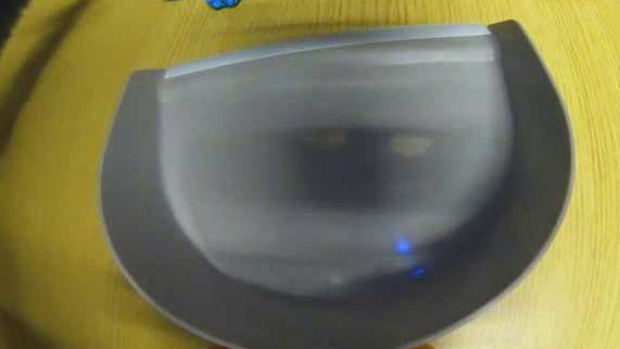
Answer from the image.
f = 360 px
Work out whether the surface at (544, 260) or the surface at (435, 4) is the more distant one.
Answer:
surface at (435, 4)
How much is the distance from the surface at (544, 260) to the grey dustpan at pixel (334, 163), in millimeters?
Answer:
114
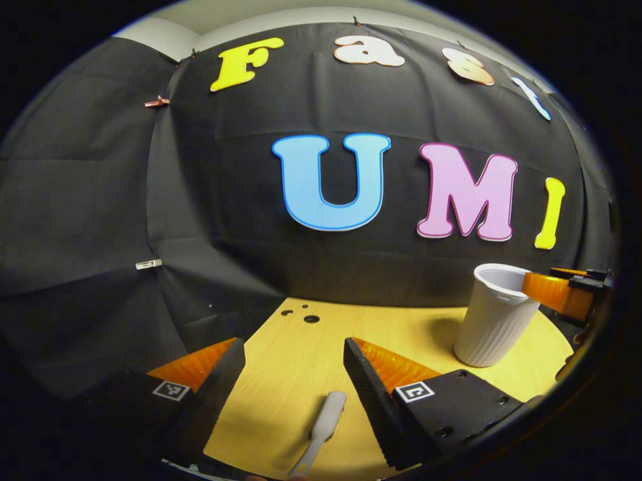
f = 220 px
Work out whether the surface at (282, 361) or the yellow worktop at pixel (403, 327) is the more distant one.
Answer:
yellow worktop at pixel (403, 327)
How much is the distance from the yellow worktop at pixel (403, 327) to the surface at (429, 311), in millimeters?
Answer:
159
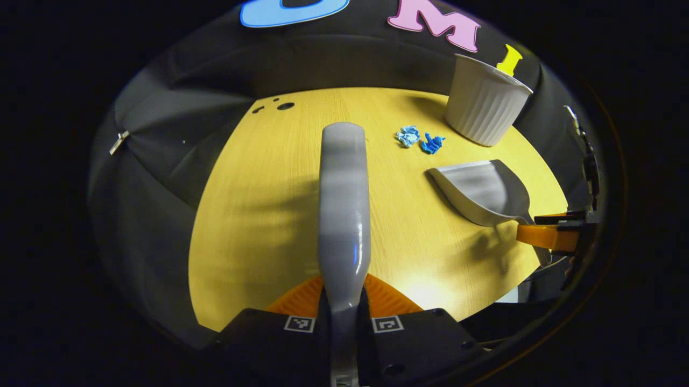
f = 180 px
Work out whether the dustpan at pixel (482, 191) or the broom at pixel (344, 209) is the more distant one.
Answer:
dustpan
How much is the distance from the broom at pixel (344, 209) to the surface at (375, 70), in millimeters?
Answer:
559
